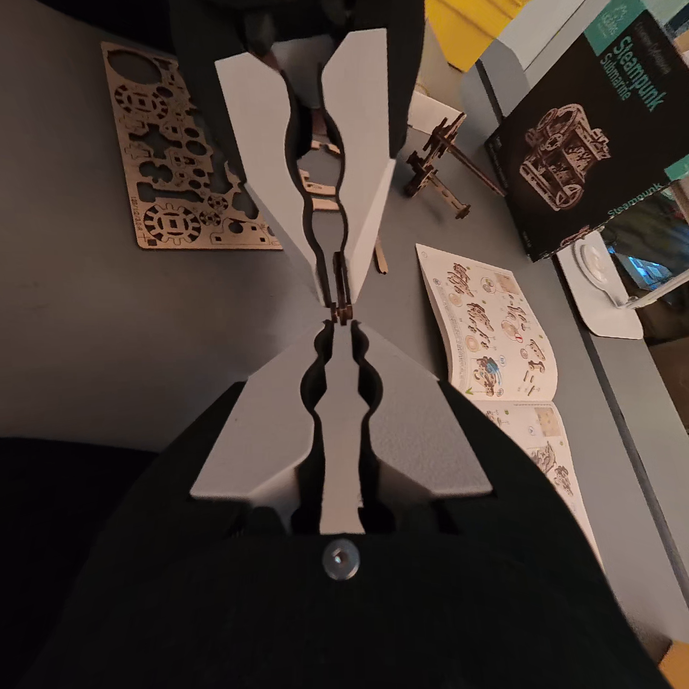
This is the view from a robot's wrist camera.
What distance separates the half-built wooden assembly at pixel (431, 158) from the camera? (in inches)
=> 11.3 in.
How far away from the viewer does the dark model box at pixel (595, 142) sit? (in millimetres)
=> 315 mm.
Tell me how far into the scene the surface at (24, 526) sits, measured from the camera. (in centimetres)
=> 10.8 cm.
